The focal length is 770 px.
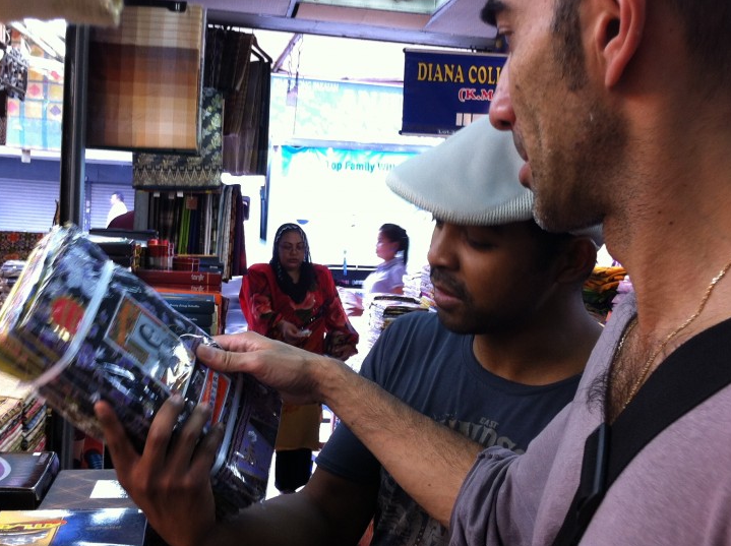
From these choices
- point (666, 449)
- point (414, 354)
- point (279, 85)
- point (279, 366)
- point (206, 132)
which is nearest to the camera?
point (666, 449)

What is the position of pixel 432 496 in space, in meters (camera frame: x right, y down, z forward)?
(0.11, 0.37, 1.26)

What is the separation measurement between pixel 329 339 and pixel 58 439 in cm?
328

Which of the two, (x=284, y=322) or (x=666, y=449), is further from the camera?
(x=284, y=322)

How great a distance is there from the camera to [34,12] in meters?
0.88

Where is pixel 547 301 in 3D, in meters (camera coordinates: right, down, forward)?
(0.37, 0.06, 1.57)

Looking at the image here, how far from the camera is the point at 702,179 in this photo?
71 centimetres

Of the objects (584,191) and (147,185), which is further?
(147,185)

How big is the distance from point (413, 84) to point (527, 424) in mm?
5045

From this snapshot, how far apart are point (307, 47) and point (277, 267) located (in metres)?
5.06

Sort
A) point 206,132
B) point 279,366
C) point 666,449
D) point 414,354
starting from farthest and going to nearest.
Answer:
point 206,132 → point 414,354 → point 279,366 → point 666,449

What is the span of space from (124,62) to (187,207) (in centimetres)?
315

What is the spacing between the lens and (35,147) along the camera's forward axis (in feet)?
23.6

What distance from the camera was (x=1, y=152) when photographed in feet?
49.8

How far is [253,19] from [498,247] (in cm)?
522

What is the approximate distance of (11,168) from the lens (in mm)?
15895

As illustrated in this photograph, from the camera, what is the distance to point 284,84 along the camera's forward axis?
1273cm

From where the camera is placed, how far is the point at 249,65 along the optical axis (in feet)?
18.4

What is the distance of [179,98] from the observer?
2.85m

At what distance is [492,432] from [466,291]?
28 centimetres

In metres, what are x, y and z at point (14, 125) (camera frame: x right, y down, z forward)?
(-3.16, -1.33, 6.91)

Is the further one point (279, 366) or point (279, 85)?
point (279, 85)

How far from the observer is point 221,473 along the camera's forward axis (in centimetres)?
114
